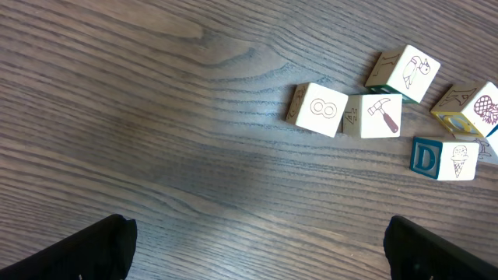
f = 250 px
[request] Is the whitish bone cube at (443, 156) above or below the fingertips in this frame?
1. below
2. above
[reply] 2
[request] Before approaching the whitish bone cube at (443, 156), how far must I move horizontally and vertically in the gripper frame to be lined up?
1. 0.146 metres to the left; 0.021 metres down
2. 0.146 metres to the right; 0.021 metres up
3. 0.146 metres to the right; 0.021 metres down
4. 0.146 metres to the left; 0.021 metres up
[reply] 3
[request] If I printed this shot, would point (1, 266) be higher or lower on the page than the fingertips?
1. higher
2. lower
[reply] 2
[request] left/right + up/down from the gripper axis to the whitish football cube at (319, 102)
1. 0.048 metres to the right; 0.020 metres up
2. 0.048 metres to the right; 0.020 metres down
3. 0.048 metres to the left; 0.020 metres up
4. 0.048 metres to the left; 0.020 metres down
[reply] 1
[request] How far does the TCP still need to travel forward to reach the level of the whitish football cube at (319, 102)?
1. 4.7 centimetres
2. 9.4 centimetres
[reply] 2
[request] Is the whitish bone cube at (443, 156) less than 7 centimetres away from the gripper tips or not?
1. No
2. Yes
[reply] 1
